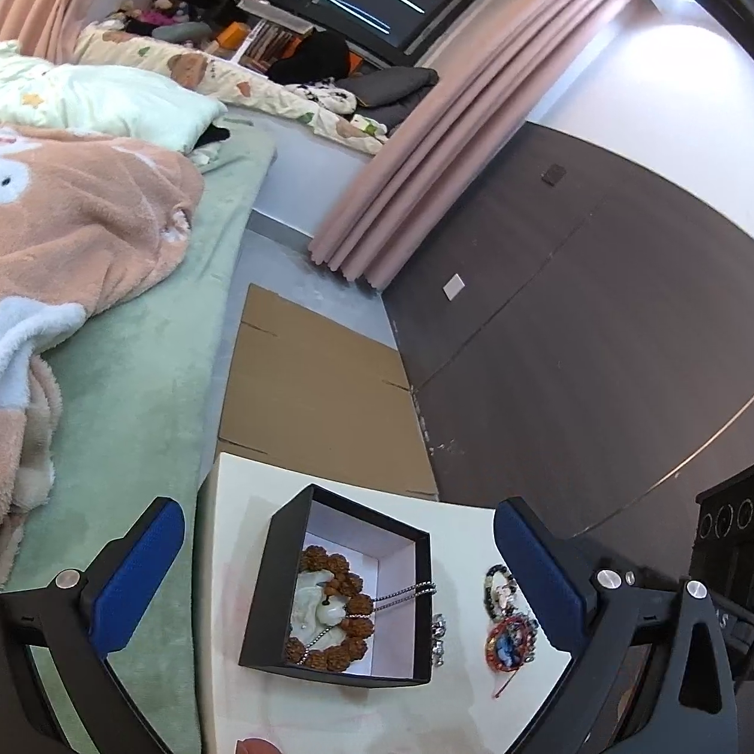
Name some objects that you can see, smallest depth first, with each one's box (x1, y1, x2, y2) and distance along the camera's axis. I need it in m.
silver chain: [297, 582, 436, 665]; 0.226 m
black open box: [239, 485, 432, 688]; 0.270 m
brown cardboard sheet: [218, 286, 437, 499]; 1.068 m
gray cushion: [335, 67, 439, 108]; 1.295 m

